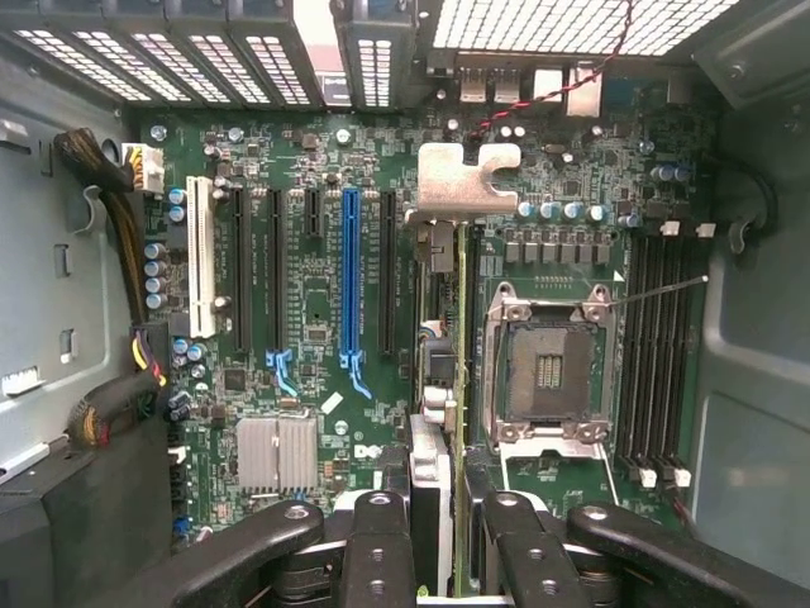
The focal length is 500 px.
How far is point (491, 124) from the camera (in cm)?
27.1
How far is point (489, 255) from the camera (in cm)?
28.3
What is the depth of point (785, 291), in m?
0.238
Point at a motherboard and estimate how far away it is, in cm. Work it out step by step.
Location: (330, 316)
Edge pixels: (151, 314), (701, 301)
Size in pixels = √((701 − 151)² + (314 − 301)²) = 550 px
True size ≈ 31.8 cm
Distance from the camera = focal length × true size / size in pixels = 500 × 31.8 / 550 = 28.9 cm
